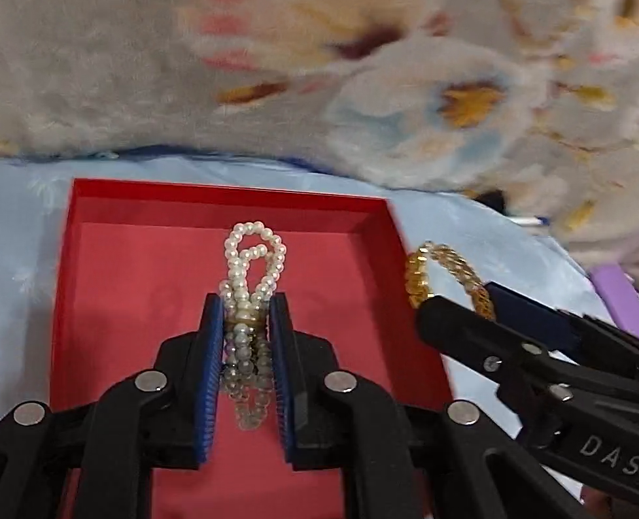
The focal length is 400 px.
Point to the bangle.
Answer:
(447, 260)

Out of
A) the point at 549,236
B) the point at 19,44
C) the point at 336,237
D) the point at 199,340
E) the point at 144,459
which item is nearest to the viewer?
the point at 144,459

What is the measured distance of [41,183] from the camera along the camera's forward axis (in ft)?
0.883

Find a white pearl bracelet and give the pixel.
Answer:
(253,263)

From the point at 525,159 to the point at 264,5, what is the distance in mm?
349

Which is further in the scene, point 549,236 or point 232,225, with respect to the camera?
point 549,236

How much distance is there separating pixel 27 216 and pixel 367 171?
31.9 centimetres

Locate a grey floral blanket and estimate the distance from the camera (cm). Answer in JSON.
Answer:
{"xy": [310, 4], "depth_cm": 22.8}

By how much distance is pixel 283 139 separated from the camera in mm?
348

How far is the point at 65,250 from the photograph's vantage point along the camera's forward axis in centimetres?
19.9

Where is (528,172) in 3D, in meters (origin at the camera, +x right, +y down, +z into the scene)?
(0.267, -0.096, 0.450)

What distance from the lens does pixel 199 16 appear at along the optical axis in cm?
22.0

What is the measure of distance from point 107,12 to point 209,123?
0.432ft

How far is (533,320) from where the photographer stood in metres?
0.175

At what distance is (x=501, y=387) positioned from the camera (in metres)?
0.117

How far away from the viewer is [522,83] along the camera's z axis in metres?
0.313

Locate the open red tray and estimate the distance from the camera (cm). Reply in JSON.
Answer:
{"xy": [127, 299], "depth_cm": 24.4}

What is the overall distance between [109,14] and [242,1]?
3.58 inches

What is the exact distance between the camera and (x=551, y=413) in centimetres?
8.9

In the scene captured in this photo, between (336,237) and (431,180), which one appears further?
(431,180)

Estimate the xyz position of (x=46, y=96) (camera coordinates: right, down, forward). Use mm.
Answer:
(-212, -124, 242)
